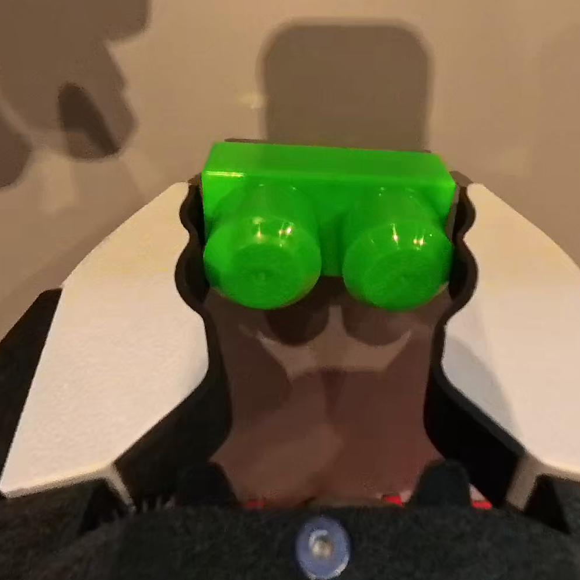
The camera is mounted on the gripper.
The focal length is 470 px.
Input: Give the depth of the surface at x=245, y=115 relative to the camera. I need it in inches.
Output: 5.3 inches.
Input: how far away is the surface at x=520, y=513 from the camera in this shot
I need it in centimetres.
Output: 6.9 centimetres.
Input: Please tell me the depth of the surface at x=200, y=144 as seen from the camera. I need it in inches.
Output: 5.5 inches.
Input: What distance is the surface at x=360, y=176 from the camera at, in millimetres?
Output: 112 millimetres.
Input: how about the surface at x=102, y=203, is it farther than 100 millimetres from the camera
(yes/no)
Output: Yes.
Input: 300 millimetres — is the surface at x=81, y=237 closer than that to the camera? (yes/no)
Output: Yes.
